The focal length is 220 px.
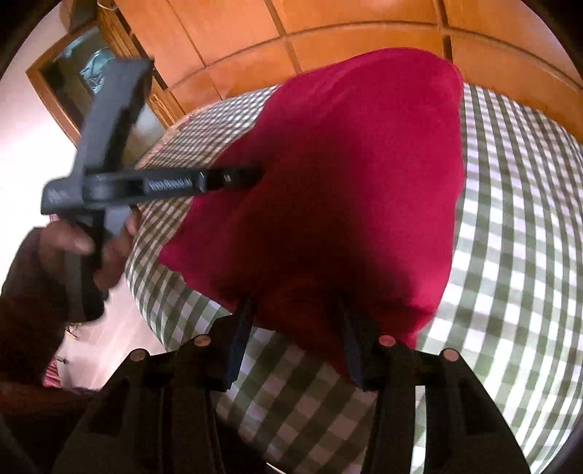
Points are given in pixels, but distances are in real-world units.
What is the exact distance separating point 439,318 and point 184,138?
671 mm

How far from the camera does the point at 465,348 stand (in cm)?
10.4

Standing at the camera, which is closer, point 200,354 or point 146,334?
point 200,354

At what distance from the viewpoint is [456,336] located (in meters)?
0.11

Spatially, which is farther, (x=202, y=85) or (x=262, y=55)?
(x=202, y=85)

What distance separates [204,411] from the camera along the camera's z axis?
0.04 m

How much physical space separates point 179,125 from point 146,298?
678 millimetres

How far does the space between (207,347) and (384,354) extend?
6.5 centimetres

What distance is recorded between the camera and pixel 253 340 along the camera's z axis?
15.5 cm

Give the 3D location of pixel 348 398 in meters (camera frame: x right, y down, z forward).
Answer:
(0.036, 0.096, 0.115)

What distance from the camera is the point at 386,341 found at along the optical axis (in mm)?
74

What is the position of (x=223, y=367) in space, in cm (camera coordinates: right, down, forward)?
(-2.3, 4.1, 6.6)

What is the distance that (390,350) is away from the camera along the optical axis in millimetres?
69

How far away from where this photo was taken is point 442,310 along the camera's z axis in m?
0.12

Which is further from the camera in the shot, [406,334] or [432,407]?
[406,334]

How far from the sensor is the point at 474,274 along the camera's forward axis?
0.12 meters

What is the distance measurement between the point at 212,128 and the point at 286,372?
21.82 inches

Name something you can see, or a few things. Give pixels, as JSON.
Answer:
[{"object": "checked cover", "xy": [517, 255]}]
